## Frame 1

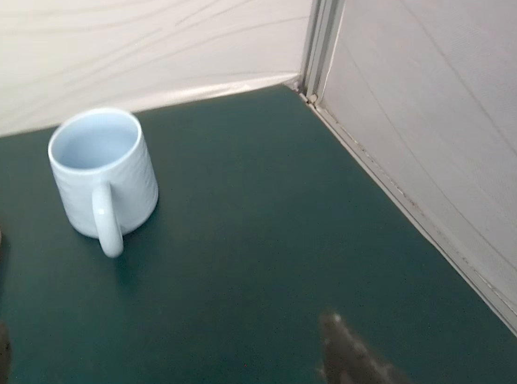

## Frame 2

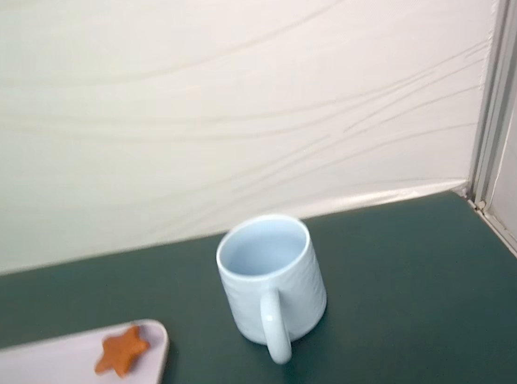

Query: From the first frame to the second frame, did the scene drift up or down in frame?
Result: down
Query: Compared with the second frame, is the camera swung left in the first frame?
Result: no
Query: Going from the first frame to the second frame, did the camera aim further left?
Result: yes
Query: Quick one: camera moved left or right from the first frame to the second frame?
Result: left
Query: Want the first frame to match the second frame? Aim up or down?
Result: up
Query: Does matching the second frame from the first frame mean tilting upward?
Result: yes
